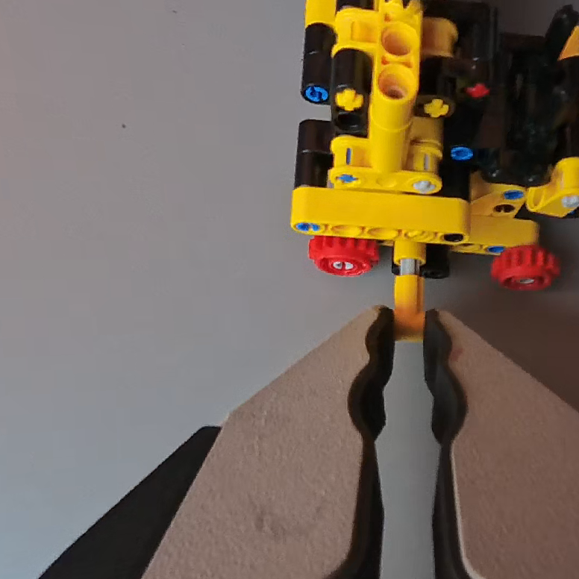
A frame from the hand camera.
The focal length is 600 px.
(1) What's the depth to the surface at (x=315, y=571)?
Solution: The range from the camera to the surface at (x=315, y=571) is 69 millimeters.
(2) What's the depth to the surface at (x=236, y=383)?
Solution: The range from the camera to the surface at (x=236, y=383) is 162 millimeters.
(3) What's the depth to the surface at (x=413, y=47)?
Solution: The range from the camera to the surface at (x=413, y=47) is 111 millimeters.
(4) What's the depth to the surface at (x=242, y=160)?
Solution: The range from the camera to the surface at (x=242, y=160) is 174 millimeters.
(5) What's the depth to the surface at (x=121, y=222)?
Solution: The range from the camera to the surface at (x=121, y=222) is 173 millimeters.
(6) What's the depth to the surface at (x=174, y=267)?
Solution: The range from the camera to the surface at (x=174, y=267) is 169 millimeters.
